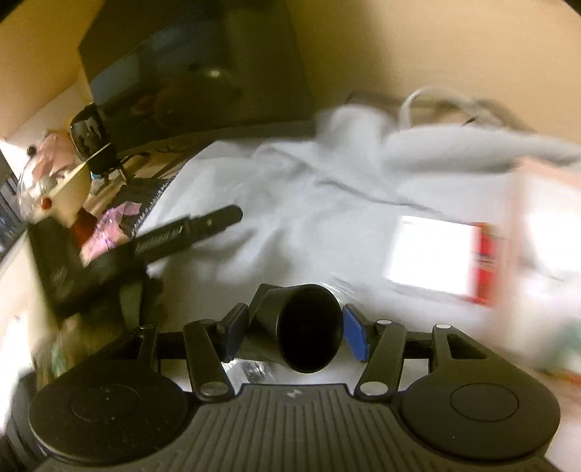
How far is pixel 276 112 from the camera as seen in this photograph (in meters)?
0.304

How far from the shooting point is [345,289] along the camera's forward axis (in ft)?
0.766

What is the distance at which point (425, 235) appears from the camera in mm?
206

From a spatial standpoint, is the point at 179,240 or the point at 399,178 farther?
the point at 399,178

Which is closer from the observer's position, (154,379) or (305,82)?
(154,379)

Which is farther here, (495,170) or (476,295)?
(495,170)

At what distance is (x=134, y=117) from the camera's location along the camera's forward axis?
48.8 cm

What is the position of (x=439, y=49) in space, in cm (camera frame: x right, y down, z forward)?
(18.7, -25.3, 24.1)

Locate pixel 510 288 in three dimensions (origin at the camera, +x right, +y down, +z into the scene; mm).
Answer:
(178, 32, 170)

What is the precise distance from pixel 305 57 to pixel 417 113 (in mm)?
196

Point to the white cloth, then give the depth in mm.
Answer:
(290,203), 336 mm

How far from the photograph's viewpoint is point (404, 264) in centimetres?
20.0

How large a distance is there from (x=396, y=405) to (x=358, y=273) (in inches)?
7.49

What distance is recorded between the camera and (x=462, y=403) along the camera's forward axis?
4.6 centimetres

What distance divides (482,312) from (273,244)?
0.216m

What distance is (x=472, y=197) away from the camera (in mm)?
240

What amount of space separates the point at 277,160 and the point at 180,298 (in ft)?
0.720

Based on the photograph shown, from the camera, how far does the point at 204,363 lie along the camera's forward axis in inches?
2.71
